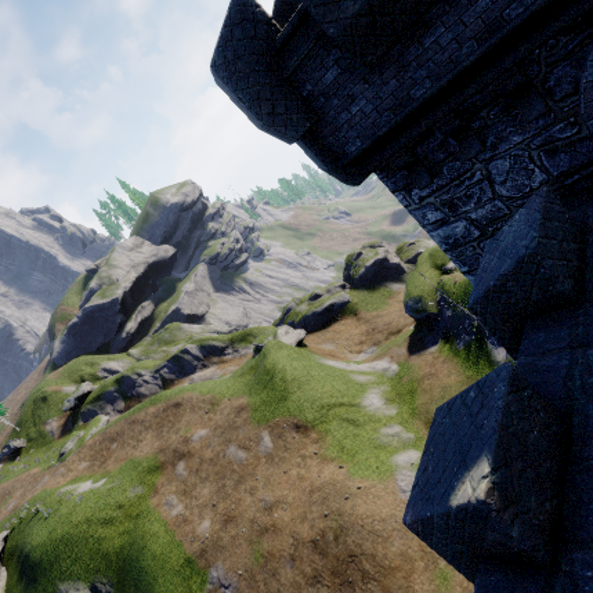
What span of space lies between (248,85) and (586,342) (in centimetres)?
607

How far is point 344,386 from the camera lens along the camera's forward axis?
31.6m

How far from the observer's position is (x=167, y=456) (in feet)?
113

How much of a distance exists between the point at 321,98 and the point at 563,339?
5.06 meters

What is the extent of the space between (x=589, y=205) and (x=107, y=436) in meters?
45.5

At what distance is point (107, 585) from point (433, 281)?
31.1 meters

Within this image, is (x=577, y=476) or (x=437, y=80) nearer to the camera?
(x=577, y=476)

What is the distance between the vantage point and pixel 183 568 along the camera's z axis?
25062 millimetres

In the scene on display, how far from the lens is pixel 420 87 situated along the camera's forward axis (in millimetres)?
6425

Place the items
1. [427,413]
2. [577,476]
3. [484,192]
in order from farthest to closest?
[427,413]
[484,192]
[577,476]

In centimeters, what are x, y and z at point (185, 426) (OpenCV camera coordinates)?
(-900, 1060, 3602)

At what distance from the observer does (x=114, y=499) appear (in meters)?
32.9

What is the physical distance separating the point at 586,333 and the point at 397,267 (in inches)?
1862

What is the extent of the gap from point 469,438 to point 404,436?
23574 millimetres

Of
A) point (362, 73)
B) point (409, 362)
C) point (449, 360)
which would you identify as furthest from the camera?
point (409, 362)

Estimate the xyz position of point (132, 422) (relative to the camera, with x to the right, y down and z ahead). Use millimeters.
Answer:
(-15630, 11983, 42079)

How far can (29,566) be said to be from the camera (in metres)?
31.6

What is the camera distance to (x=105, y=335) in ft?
226

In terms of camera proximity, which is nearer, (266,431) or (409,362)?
(266,431)

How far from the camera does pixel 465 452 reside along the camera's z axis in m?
3.79

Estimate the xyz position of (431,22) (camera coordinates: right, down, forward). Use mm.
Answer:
(1776, -3581, 5803)

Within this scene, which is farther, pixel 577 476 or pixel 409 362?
pixel 409 362

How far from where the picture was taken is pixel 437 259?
3583cm
